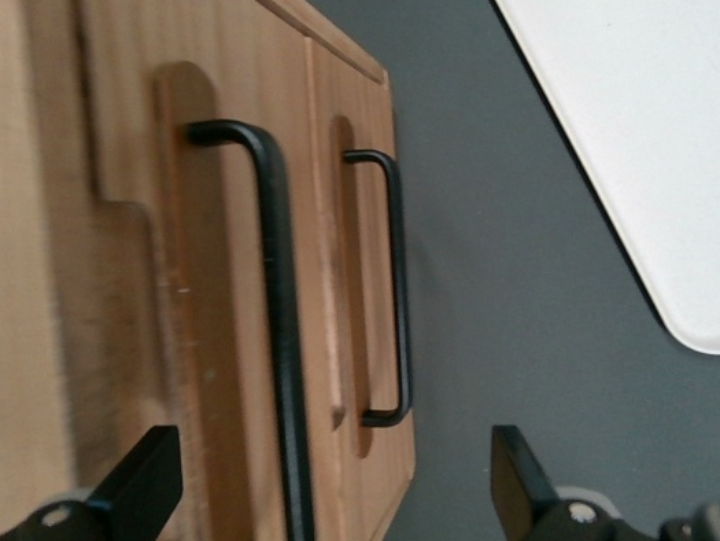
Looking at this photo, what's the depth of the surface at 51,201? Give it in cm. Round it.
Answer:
Maybe 12 cm.
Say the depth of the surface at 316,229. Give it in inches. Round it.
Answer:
It's about 10 in away.
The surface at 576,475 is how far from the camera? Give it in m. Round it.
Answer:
0.42 m.
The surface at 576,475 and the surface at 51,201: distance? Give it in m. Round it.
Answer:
About 0.42 m, straight-line.
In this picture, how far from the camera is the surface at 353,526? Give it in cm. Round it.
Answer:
30 cm, roughly.
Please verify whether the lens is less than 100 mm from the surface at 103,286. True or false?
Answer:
false
